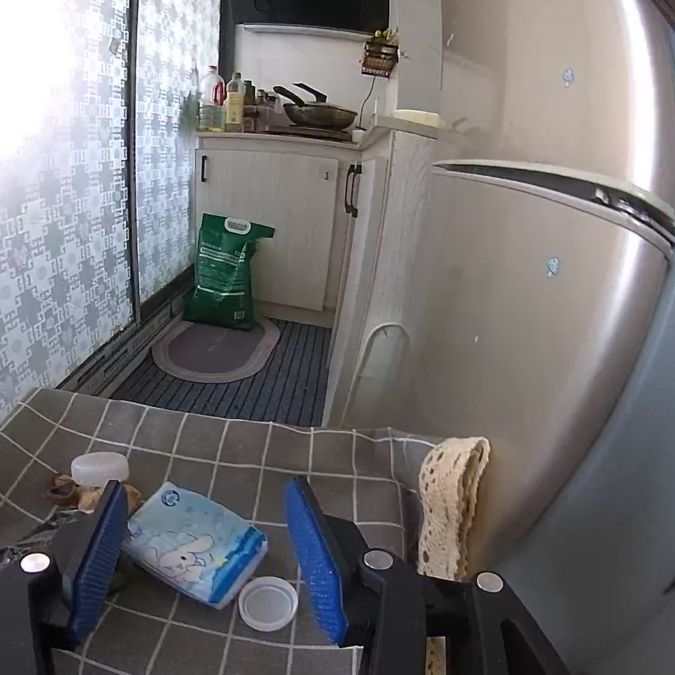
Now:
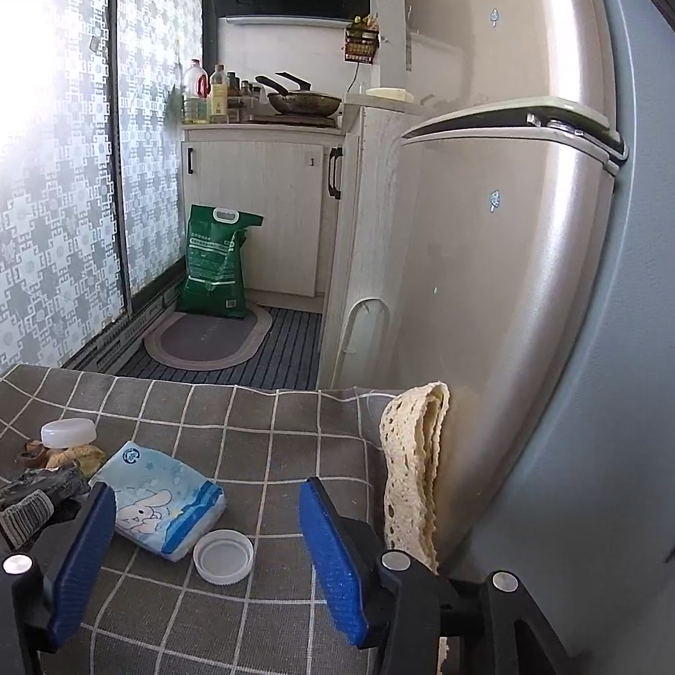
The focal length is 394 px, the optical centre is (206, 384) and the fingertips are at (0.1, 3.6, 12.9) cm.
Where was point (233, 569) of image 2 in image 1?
[277, 616]
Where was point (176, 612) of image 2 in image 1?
[224, 660]
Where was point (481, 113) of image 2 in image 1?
[542, 172]
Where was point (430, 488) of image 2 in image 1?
[464, 536]
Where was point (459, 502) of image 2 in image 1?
[491, 549]
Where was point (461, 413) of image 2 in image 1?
[498, 465]
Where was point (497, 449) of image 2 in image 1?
[533, 503]
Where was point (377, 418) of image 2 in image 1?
[416, 466]
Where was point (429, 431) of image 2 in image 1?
[467, 483]
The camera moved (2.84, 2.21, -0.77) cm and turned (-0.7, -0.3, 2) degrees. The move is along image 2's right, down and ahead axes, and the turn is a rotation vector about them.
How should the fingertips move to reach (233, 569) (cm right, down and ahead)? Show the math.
In image 1: (277, 616)
Lens distortion: too large to triangulate
Depth ≈ 18.6 cm
Right of the camera ≈ 1.4 cm
Down from the camera ≈ 9.5 cm
Offset = (right, down, depth) − fingertips = (1.4, 9.5, 18.6) − (0.1, 3.6, 12.9) = (1.3, 5.9, 5.7) cm
If I closed now, would that point be between the fingertips? no
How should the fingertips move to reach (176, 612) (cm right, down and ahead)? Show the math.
In image 1: (224, 660)
Lens distortion: too large to triangulate
Depth ≈ 16.3 cm
Right of the camera ≈ -1.4 cm
Down from the camera ≈ 10.7 cm
Offset = (right, down, depth) − fingertips = (-1.4, 10.7, 16.3) − (0.1, 3.6, 12.9) = (-1.5, 7.1, 3.4) cm
If I closed now, would that point be between the fingertips? no
